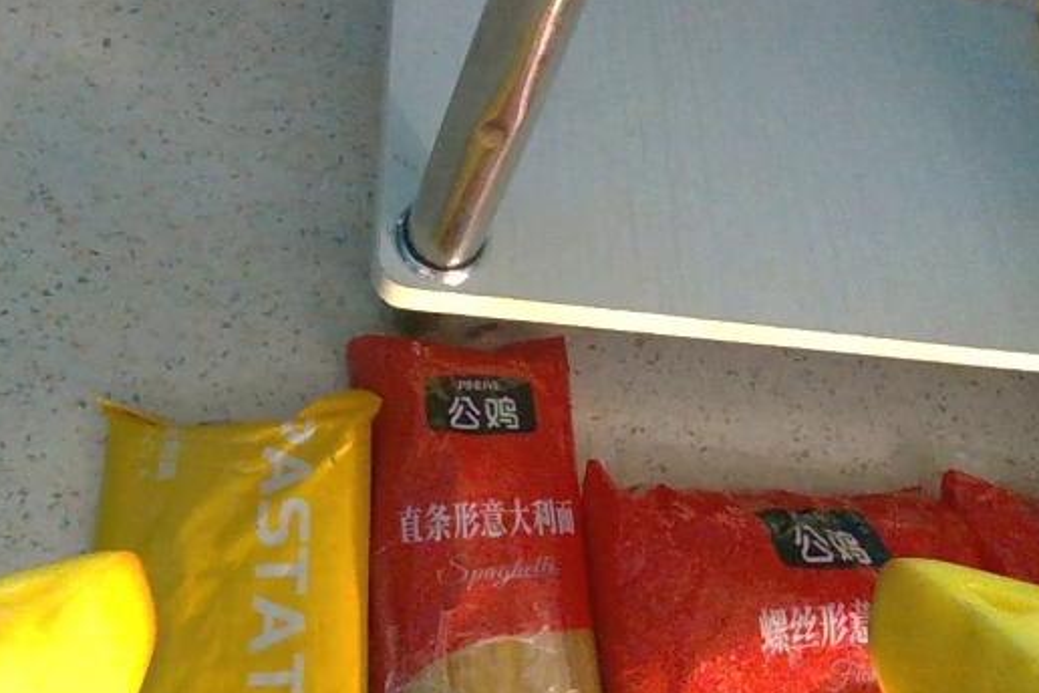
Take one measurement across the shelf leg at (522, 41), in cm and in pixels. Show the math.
True size ~ 2.1 cm
Endpoints: (481, 24), (561, 57)
Size in pixels = sqrt((561 - 481)**2 + (57 - 24)**2) = 87 px
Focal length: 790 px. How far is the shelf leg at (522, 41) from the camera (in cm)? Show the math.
Distance from the camera = focal length * true size / size in pixels = 790 * 2.1 / 87 = 19.1 cm
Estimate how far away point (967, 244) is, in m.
0.32
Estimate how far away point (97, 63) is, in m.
0.32
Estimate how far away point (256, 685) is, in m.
0.22
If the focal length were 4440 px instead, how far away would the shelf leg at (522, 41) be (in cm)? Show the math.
Distance from the camera = focal length * true size / size in pixels = 4440 * 2.1 / 87 = 107.2 cm
